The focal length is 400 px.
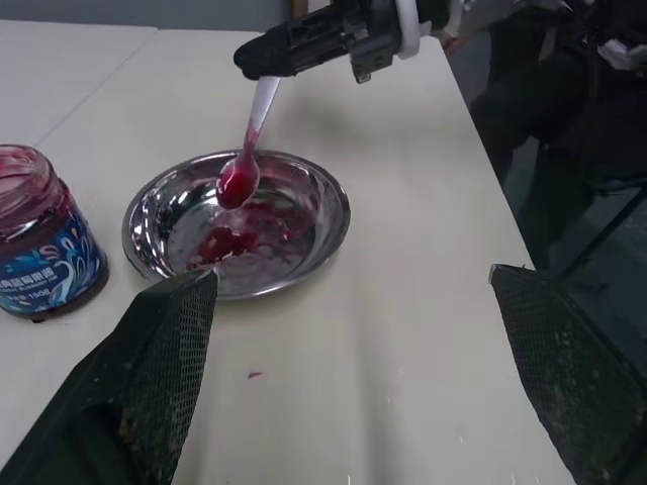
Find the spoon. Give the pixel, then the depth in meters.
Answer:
(254, 137), 0.270 meters

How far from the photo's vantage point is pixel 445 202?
11.50 inches

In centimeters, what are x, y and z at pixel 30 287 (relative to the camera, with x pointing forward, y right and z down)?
(19.5, -14.3, 2.0)

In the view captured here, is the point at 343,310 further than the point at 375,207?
No

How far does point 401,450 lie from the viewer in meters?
0.172

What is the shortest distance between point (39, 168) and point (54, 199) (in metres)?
0.017

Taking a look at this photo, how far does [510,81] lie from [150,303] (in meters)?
1.041

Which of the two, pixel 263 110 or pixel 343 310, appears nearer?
pixel 343 310

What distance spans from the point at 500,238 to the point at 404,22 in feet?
0.493

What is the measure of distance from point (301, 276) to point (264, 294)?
23mm

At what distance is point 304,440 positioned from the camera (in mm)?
173

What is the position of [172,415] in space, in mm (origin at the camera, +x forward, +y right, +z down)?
(72, -27, 30)

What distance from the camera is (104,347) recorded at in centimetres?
6.4

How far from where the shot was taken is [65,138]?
34.7cm

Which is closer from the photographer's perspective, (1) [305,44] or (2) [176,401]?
(2) [176,401]

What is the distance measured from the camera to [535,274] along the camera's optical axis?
3.38 inches

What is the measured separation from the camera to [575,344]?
0.069 meters

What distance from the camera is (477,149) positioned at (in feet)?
1.142
